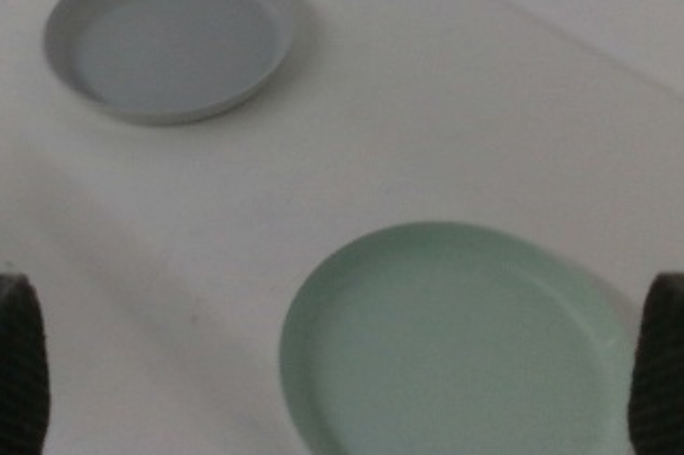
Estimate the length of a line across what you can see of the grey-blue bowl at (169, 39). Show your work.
Real size ≈ 19.3 cm
Edge pixels: (43, 39), (308, 39)
Size in pixels = 308 - 43 = 265 px
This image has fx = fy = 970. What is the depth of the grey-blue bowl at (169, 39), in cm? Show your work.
Distance from the camera = focal length · real size / size in pixels = 970 · 19.3 / 265 = 70.6 cm
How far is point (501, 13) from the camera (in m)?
0.72
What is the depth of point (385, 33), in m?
0.71
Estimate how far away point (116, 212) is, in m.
0.60
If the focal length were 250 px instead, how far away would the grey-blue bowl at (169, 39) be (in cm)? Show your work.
Distance from the camera = focal length · real size / size in pixels = 250 · 19.3 / 265 = 18.2 cm
